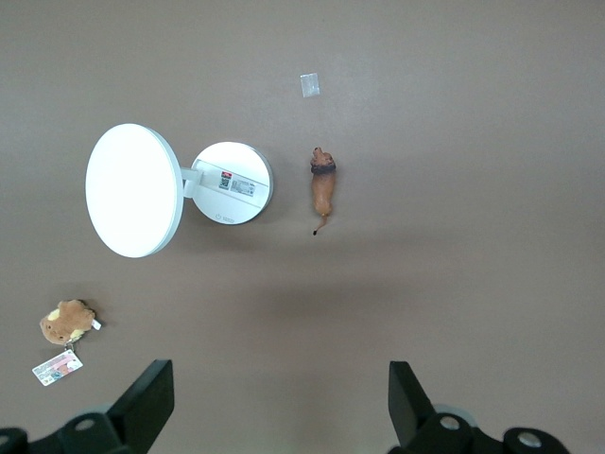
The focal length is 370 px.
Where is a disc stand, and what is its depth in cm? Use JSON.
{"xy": [233, 182], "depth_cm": 52.5}
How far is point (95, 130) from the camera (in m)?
0.55
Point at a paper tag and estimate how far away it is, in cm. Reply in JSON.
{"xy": [58, 366], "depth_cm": 62.6}
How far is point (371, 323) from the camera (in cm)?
57.9
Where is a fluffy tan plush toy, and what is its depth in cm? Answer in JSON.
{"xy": [65, 321], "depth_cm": 58.3}
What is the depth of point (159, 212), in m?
0.31
